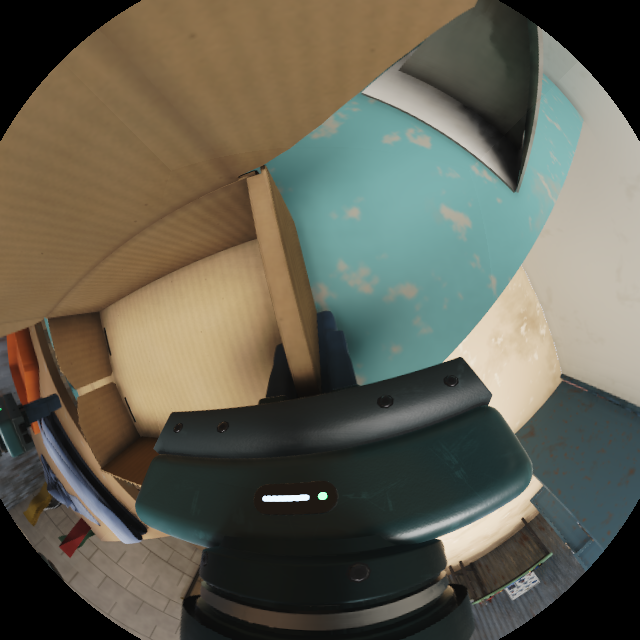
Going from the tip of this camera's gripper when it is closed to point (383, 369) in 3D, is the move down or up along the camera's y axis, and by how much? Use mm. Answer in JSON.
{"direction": "down", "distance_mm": 34}

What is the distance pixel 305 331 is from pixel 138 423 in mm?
274

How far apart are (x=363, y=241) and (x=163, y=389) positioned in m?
0.23

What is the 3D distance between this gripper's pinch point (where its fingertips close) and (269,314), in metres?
0.04

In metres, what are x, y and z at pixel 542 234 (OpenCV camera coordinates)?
(1.032, -0.397, 0.591)

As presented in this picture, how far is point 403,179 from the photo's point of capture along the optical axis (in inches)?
5.90

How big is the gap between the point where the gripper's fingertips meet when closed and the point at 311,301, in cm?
2.3

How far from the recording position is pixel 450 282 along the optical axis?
0.16 m

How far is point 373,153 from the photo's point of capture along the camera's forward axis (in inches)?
5.84

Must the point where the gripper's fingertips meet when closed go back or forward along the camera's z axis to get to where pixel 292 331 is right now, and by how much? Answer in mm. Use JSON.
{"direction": "back", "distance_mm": 72}

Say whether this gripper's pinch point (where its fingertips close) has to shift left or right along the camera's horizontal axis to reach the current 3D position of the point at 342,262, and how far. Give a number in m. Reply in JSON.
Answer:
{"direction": "right", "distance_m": 0.022}

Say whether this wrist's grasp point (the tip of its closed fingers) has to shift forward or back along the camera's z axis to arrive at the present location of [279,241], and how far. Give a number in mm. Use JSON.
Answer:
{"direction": "back", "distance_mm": 75}

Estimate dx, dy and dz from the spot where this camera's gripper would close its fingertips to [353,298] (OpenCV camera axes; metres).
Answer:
(0.030, -0.021, 0.010)

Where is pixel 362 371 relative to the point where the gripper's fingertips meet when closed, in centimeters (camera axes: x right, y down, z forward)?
(3.8, 3.6, 1.6)

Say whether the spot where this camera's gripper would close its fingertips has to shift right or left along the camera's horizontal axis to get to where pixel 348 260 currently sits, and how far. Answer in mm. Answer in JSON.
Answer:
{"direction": "right", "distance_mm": 26}

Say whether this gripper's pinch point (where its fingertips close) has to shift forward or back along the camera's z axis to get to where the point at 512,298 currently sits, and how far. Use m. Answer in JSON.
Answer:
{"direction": "forward", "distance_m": 0.735}

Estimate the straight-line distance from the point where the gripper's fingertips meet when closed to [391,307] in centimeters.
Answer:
6.2

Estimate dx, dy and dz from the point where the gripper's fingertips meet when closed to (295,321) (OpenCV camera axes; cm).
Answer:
(-0.4, -0.4, -7.3)

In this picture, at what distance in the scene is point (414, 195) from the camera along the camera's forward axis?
0.495 ft

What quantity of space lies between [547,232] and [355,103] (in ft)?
3.58
